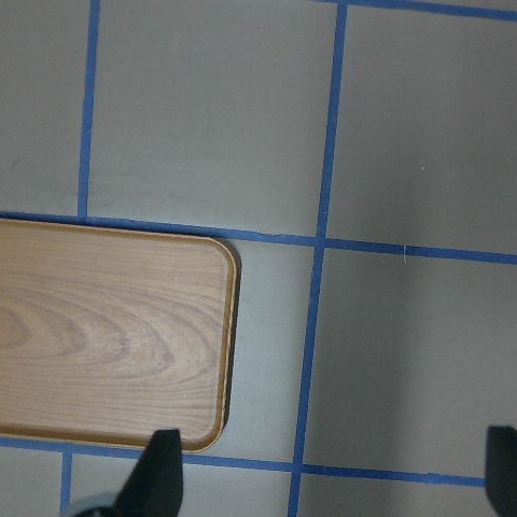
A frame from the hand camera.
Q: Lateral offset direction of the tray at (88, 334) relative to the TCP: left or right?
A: left
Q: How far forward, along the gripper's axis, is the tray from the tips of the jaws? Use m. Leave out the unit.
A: 0.348
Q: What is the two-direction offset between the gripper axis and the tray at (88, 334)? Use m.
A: 0.221 left / 0.056 down
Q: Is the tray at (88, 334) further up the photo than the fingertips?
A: yes
